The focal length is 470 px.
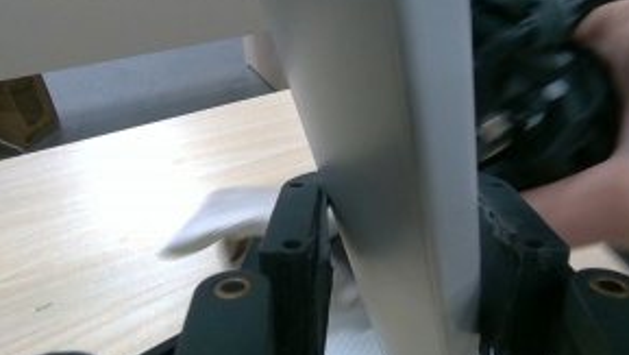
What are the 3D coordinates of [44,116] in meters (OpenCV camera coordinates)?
(-1.007, -0.229, 1.854)

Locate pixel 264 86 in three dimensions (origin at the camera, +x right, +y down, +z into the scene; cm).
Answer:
(-22.0, -41.1, 215.1)

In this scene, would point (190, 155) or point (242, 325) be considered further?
point (190, 155)

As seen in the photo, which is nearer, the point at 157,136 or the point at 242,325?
the point at 242,325

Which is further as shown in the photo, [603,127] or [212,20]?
[212,20]

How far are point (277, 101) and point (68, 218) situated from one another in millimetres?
234

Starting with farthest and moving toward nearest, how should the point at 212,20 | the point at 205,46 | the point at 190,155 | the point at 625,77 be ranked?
1. the point at 205,46
2. the point at 212,20
3. the point at 190,155
4. the point at 625,77

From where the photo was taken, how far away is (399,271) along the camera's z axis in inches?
3.14

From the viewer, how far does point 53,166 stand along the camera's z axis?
1.405 ft

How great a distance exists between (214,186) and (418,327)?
322 mm

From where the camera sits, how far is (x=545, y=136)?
13.8cm

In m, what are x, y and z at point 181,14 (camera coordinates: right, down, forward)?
(-0.427, -0.531, 1.571)

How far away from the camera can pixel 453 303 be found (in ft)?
0.242

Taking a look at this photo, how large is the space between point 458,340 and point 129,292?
264mm

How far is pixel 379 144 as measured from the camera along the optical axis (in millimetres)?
65

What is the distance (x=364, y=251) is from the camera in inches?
3.63

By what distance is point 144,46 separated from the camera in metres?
1.582

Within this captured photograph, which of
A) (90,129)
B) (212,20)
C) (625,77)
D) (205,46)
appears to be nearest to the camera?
(625,77)

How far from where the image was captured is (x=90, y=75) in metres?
2.336

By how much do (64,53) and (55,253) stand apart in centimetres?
136.5

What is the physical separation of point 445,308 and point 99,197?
0.365 meters

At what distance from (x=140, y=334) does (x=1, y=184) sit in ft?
0.739

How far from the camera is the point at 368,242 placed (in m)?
0.088
